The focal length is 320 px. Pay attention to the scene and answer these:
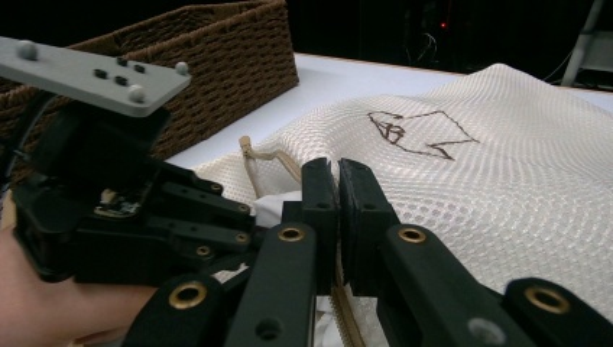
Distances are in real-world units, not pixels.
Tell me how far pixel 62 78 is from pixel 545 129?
0.357 metres

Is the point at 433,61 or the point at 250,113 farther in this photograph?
the point at 433,61

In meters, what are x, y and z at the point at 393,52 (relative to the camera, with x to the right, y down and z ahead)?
(0.469, -0.642, 1.669)

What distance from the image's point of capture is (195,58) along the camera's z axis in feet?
1.197

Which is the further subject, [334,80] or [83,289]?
[334,80]

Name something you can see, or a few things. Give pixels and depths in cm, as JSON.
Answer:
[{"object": "basket", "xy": [216, 58], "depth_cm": 38.4}]

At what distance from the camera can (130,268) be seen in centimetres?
10.5

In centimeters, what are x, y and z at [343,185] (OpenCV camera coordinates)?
(1.2, 0.4, 9.8)

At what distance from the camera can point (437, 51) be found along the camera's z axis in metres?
1.734

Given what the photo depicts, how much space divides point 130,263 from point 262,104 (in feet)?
1.219

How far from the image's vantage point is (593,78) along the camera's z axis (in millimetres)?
1320

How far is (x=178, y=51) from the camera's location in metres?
0.349

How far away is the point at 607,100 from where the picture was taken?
337mm

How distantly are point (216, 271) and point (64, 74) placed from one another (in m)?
0.092

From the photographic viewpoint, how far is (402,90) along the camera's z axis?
1.403ft

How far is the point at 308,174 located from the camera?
10.3cm

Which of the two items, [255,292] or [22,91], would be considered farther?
[22,91]

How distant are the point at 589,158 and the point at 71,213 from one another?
1.143ft
